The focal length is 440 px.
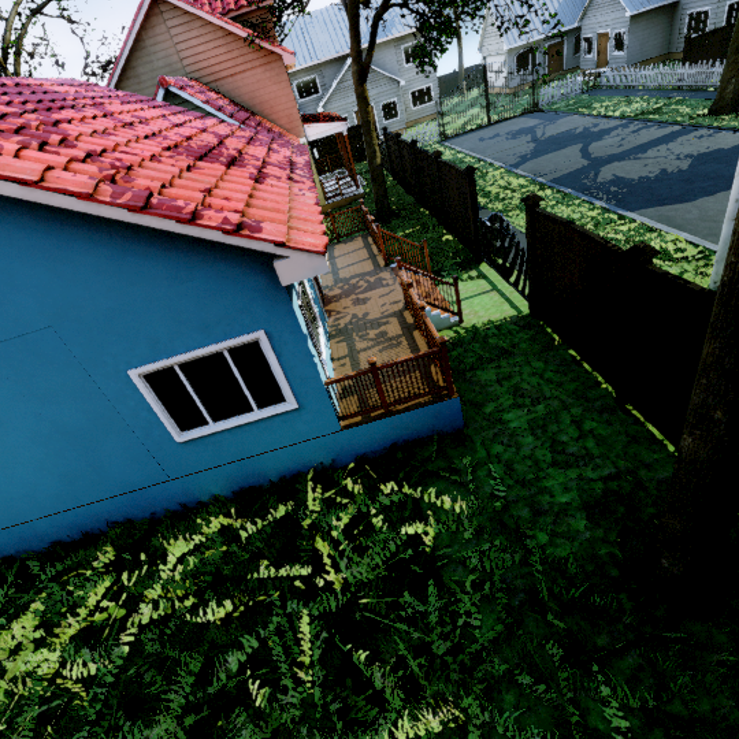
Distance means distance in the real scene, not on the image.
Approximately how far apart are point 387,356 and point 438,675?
5.38m

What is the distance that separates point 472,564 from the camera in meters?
5.43

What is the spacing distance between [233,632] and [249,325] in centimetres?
419

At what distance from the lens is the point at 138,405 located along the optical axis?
21.0 feet

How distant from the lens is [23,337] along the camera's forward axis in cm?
564

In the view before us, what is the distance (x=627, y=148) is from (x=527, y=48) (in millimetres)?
25522

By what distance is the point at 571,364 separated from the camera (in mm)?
8388

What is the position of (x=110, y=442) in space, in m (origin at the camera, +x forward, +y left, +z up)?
(6.67, 4.01, -1.15)

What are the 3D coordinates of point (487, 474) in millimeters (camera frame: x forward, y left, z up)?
(6650, -1821, -1620)

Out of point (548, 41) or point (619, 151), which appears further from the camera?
point (548, 41)

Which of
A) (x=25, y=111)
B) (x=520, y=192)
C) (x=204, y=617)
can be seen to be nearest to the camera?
(x=204, y=617)

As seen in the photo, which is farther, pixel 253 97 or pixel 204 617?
pixel 253 97

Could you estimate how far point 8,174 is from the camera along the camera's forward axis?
177 inches

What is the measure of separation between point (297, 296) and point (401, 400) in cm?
232

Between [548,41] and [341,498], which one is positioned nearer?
[341,498]

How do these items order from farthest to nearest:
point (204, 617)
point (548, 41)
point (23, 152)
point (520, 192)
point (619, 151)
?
point (548, 41), point (619, 151), point (520, 192), point (204, 617), point (23, 152)

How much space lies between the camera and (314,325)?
7966 millimetres

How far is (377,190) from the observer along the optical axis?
18.0m

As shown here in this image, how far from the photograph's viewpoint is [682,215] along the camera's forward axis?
1270cm

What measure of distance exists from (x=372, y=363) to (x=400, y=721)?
4.38 m

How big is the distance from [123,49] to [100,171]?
17.9 meters

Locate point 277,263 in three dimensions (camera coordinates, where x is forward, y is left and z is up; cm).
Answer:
(531, 110, 125)

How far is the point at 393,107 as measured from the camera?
35801 millimetres
